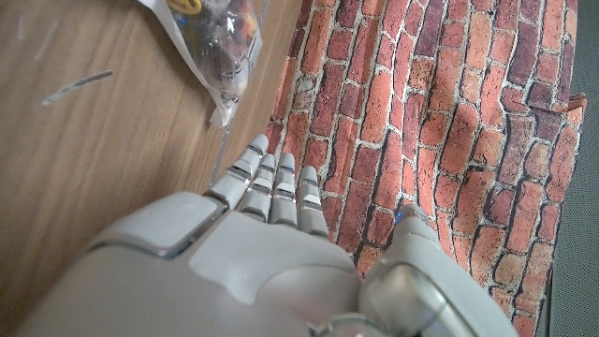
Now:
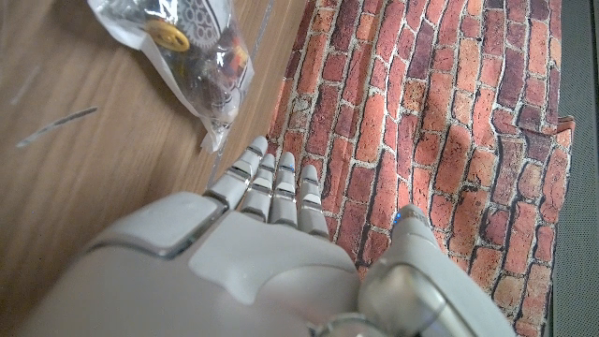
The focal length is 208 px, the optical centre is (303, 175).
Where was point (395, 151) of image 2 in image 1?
[401, 131]
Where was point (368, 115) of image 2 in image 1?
[374, 95]
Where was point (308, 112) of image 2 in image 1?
[312, 93]
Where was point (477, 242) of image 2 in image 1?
[481, 222]
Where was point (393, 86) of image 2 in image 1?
[400, 64]
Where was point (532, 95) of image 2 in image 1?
[543, 71]
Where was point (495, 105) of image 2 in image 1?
[505, 83]
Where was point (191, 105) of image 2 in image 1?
[201, 74]
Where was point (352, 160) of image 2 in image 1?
[357, 140]
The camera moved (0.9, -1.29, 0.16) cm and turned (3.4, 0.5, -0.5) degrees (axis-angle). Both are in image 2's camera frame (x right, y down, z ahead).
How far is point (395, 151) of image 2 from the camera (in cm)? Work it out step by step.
In image 1: (401, 131)
Lens distortion: small
Without the rotation = (401, 131) rotated by (-3.4, -0.5, 0.5) degrees = (398, 145)
Shift in y = 145 - 151 = -6 px, too small to triangulate
Depth by eye ≈ 57.1 cm
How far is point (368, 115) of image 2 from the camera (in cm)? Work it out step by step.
In image 1: (374, 95)
Lens distortion: small
Without the rotation = (374, 95) rotated by (-3.4, -0.5, 0.5) degrees = (371, 110)
Shift in y = 110 - 115 = -5 px, too small to triangulate
Depth by eye ≈ 55.9 cm
